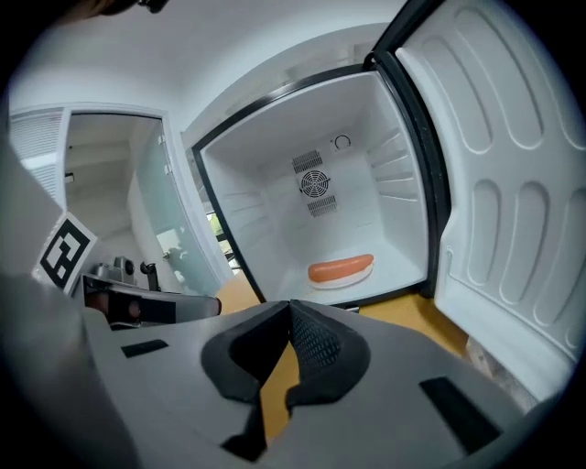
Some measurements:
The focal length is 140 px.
Locate the plate and estimate the distance from the camera (centimeters).
[344, 281], 32.4 cm
Let me know the depth of the surface at [272, 196].
Roughly 45.0 cm
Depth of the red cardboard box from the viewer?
Red cardboard box not found
